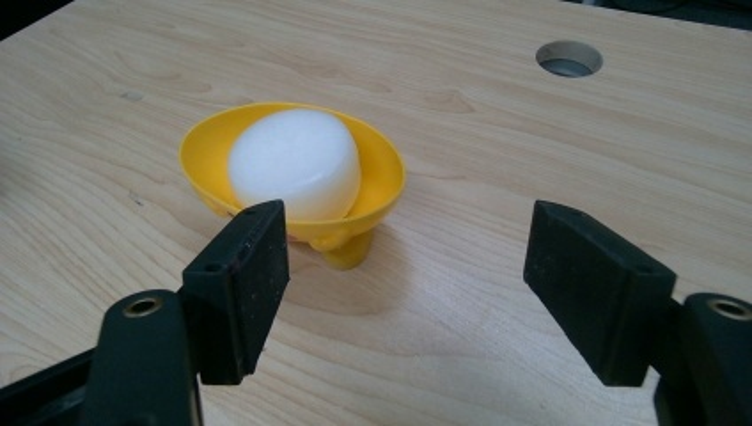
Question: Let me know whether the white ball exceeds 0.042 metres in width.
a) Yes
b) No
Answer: a

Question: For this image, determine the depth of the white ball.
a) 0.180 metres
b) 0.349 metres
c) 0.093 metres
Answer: a

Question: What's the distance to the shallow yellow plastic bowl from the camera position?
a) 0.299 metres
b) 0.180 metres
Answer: b

